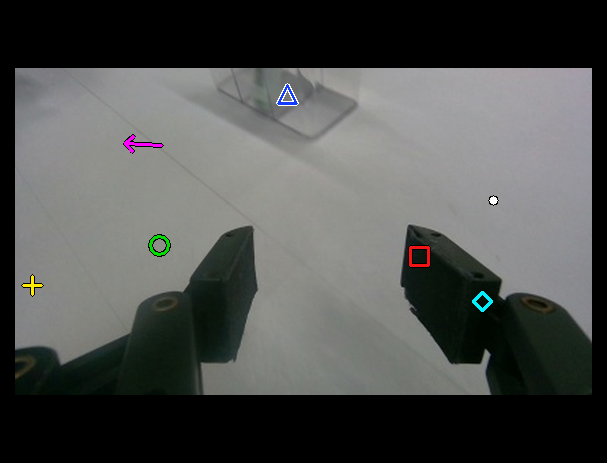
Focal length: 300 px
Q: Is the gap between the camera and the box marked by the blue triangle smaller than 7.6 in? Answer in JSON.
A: {"value": false}
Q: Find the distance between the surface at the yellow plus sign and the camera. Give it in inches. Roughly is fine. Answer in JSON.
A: {"value_in": 7}
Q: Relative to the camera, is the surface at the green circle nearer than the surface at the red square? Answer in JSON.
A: {"value": false}
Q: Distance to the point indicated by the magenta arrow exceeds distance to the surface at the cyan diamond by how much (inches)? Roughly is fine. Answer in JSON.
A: {"value_in": 7}
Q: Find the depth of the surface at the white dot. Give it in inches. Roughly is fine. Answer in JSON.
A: {"value_in": 7}
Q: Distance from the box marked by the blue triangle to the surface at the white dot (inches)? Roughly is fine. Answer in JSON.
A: {"value_in": 7}
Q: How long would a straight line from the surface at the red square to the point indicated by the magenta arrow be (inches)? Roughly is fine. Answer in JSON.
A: {"value_in": 10}
